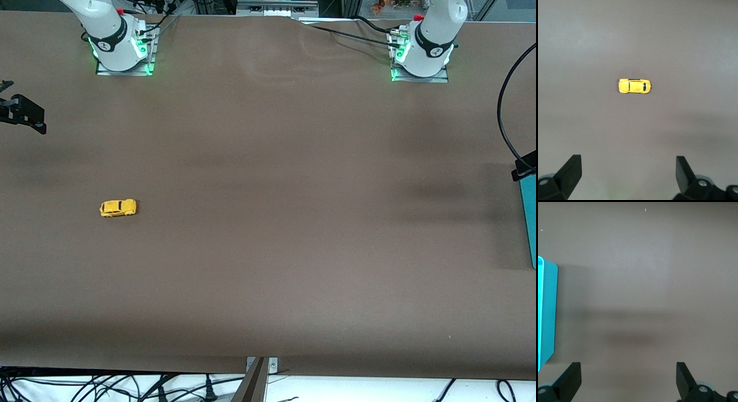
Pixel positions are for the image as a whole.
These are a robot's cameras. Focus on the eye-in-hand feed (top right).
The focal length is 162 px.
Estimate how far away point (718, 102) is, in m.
0.555
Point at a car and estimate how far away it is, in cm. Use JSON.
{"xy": [635, 86], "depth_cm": 51.6}
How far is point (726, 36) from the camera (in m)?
0.514
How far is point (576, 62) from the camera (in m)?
0.541
